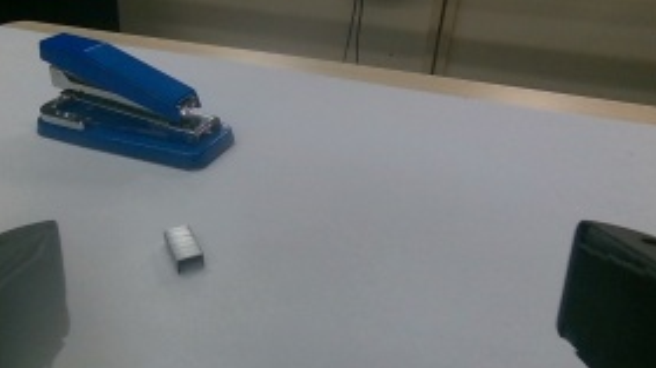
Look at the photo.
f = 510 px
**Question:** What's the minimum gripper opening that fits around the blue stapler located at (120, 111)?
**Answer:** 5.7 centimeters

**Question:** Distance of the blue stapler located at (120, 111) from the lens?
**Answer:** 32.3 centimeters

